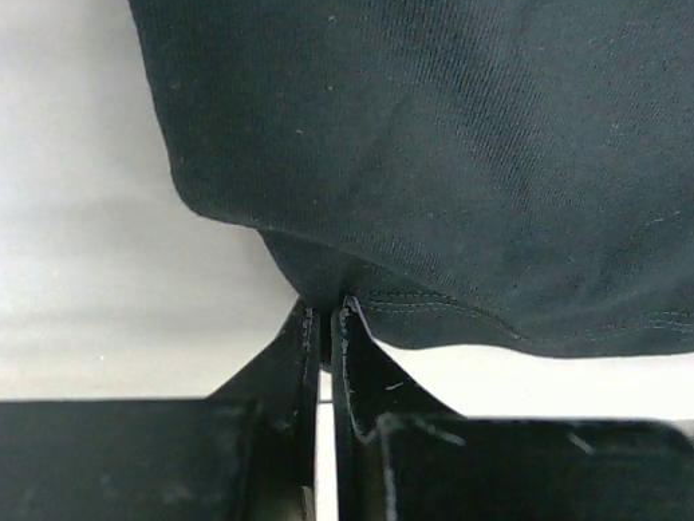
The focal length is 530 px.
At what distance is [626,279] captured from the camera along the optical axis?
0.141 meters

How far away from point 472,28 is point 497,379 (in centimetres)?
13.5

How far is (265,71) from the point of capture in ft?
0.312

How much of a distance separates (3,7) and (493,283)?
0.122m

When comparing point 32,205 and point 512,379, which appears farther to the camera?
point 512,379

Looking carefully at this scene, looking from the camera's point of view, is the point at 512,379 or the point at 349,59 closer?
the point at 349,59

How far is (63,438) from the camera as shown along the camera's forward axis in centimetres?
3.3

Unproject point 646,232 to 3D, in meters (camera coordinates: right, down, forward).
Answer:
(0.073, -0.007, 0.129)

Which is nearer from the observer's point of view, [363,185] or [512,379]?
[363,185]

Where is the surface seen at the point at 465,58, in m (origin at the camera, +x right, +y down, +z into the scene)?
(0.021, -0.037, 0.094)

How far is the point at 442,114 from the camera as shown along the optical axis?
10.3 cm

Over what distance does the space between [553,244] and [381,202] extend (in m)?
0.046

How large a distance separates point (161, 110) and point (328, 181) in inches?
1.45

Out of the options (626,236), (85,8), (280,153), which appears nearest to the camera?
(85,8)

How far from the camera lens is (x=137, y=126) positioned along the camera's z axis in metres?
0.103

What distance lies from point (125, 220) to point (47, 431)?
0.324 ft

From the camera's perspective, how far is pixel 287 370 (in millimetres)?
93

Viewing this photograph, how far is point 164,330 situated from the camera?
0.161m

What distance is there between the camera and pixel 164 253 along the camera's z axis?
0.133m

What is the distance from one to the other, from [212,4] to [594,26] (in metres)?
0.067

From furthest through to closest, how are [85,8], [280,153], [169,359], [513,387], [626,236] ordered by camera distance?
[513,387], [169,359], [626,236], [280,153], [85,8]

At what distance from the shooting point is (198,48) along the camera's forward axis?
90mm

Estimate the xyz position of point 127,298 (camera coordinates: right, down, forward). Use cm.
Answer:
(-6.3, 1.1, 14.7)
